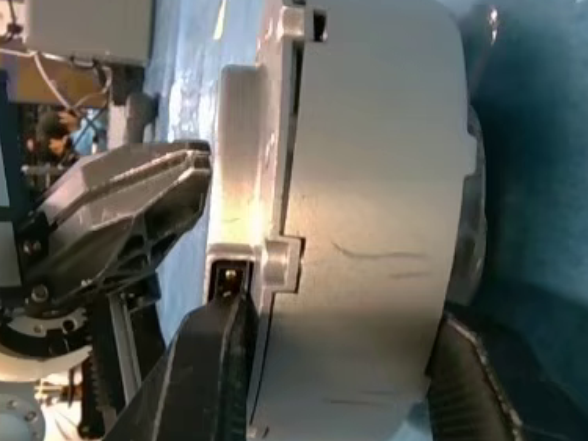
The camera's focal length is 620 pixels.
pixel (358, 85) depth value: 8.9 centimeters
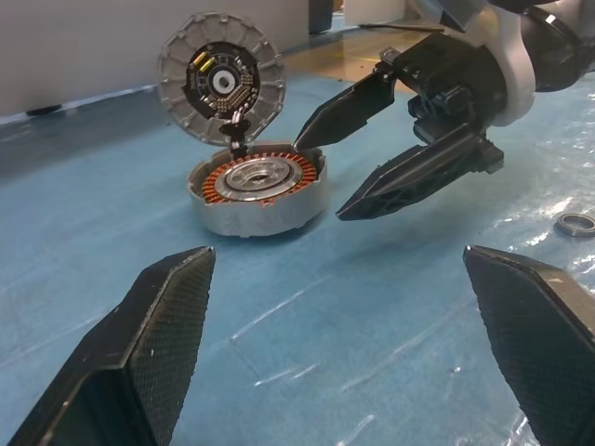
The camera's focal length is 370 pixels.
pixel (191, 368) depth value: 8.6 centimeters
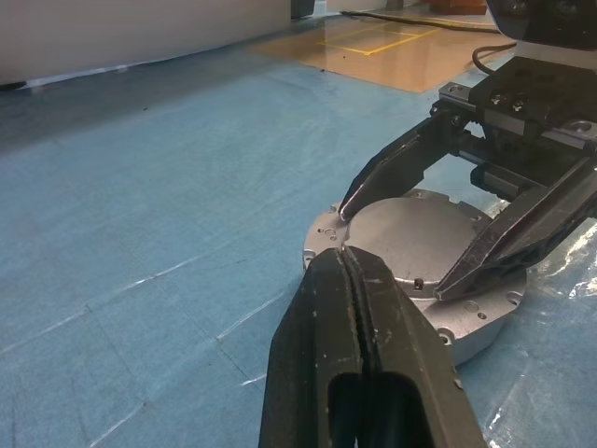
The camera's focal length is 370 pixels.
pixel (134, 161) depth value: 32.8 centimeters
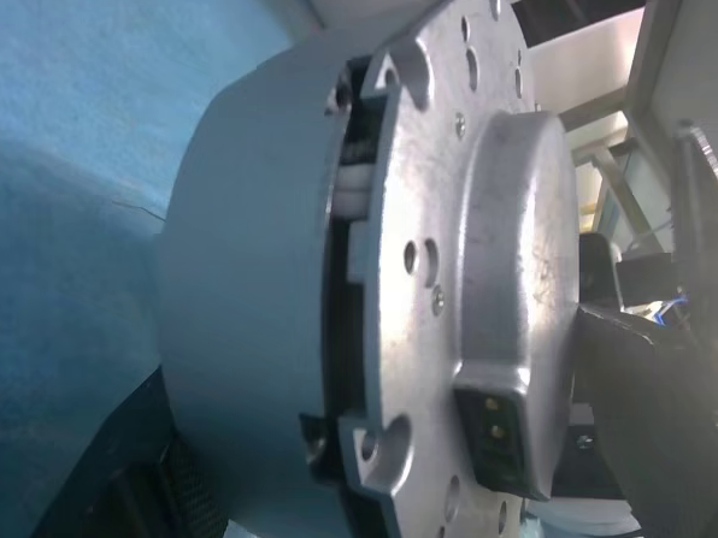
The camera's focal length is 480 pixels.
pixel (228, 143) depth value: 6.3 centimeters
